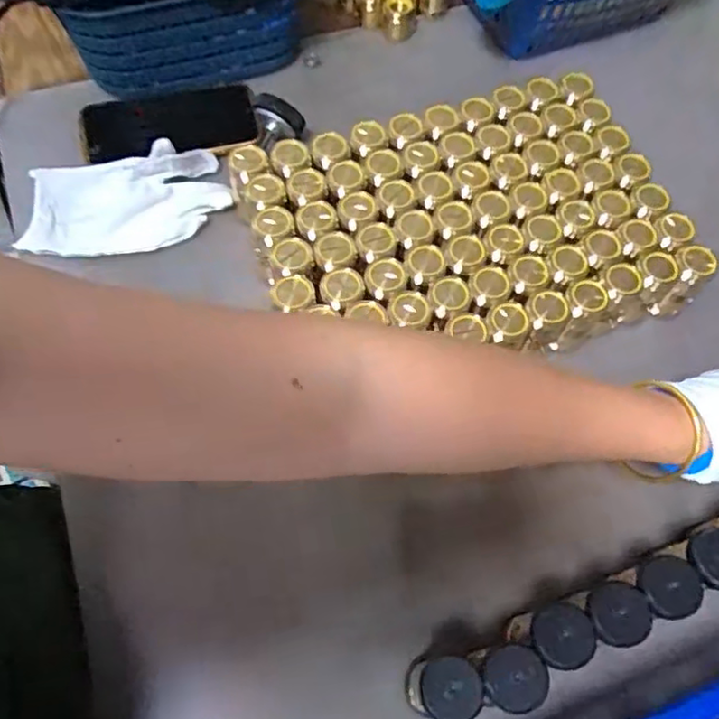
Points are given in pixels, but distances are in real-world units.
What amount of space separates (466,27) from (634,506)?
500 millimetres

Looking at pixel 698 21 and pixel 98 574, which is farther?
pixel 698 21

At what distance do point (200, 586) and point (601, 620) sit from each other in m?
0.25

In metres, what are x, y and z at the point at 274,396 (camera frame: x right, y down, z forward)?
(-0.035, 0.016, 0.267)

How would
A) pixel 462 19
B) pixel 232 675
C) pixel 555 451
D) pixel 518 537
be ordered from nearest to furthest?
pixel 555 451, pixel 232 675, pixel 518 537, pixel 462 19

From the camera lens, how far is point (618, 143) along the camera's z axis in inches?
20.76

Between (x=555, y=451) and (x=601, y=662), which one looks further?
(x=601, y=662)

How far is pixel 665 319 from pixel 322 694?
0.39m

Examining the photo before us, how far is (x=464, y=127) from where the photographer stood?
52.5 centimetres

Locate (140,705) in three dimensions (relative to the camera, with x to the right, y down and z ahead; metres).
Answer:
(-0.132, 0.209, 0.385)

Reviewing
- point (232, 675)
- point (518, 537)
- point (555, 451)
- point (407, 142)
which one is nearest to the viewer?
point (555, 451)

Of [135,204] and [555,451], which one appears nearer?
[555,451]

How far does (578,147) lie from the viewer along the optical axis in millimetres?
525

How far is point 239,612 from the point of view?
1.366 ft

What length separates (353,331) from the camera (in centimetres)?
28.5

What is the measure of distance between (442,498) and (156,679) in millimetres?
216

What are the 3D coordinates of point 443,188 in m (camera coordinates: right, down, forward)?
(0.065, -0.132, 0.498)

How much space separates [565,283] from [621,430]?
0.528 ft

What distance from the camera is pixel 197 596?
0.42m

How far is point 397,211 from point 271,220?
9.5 centimetres

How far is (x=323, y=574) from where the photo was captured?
0.43 metres

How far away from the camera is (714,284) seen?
0.54 metres

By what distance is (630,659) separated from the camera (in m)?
0.41
